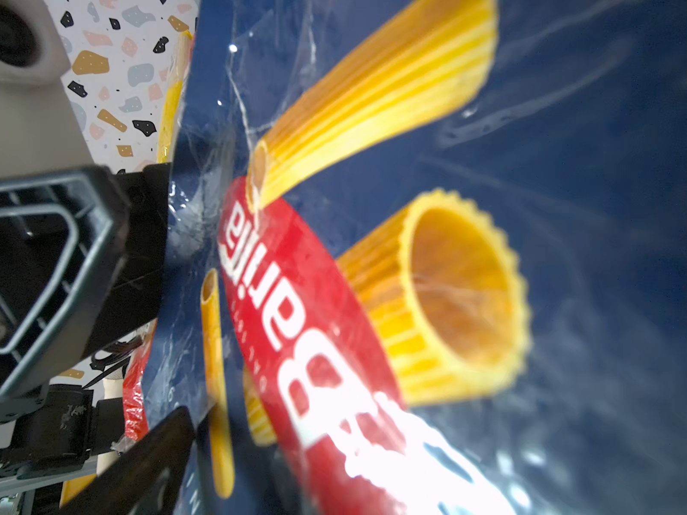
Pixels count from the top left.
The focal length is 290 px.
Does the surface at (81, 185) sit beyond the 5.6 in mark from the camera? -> no
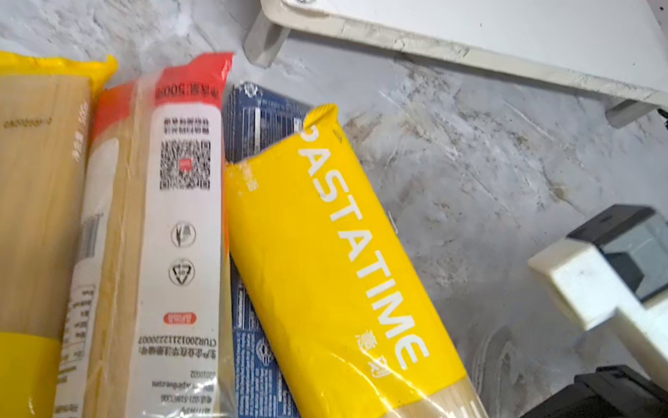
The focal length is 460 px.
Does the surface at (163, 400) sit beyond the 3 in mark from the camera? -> yes
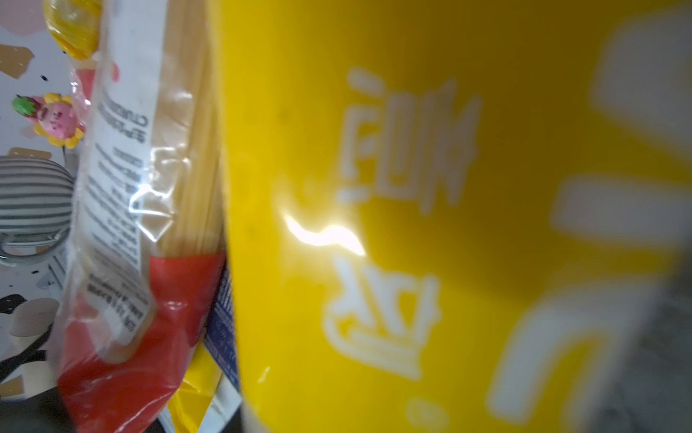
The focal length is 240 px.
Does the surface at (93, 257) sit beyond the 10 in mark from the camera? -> no
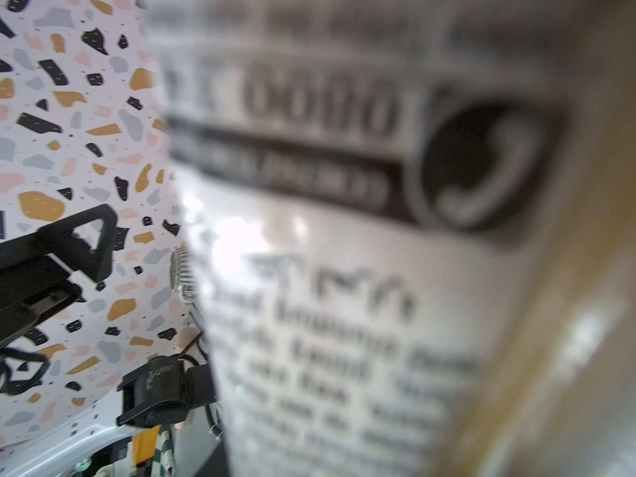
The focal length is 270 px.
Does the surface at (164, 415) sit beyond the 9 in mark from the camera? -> yes
